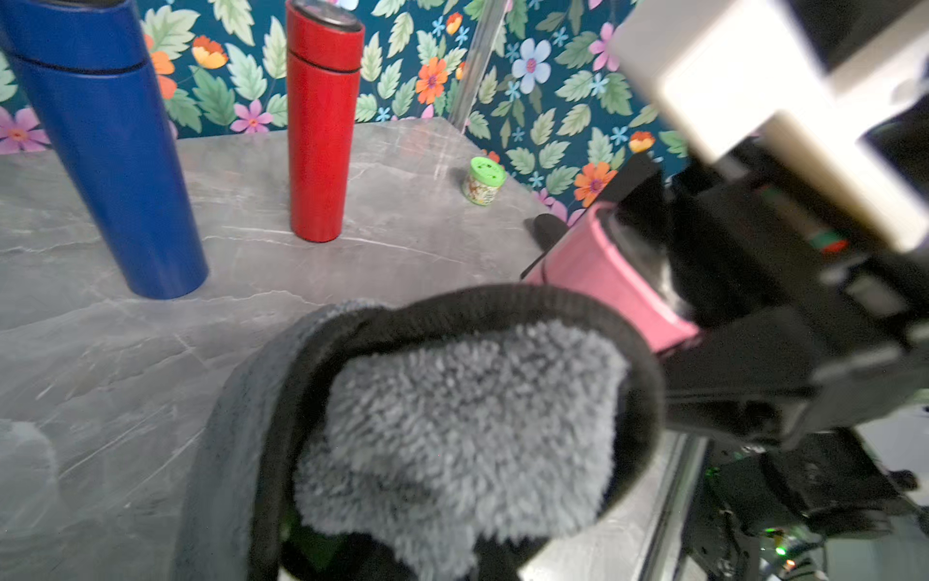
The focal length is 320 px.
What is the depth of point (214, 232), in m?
0.38
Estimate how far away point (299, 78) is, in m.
0.28
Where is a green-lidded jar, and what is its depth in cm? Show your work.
Position in the image: (485, 178)
Opposite edges: (476, 203), (491, 160)
Size in pixels = √((491 - 476)² + (203 - 160)²) = 46 px
True size ≈ 8.3 cm
Distance = focal length × true size / size in pixels = 320 × 8.3 / 46 = 57.7 cm
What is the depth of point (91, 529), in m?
0.21
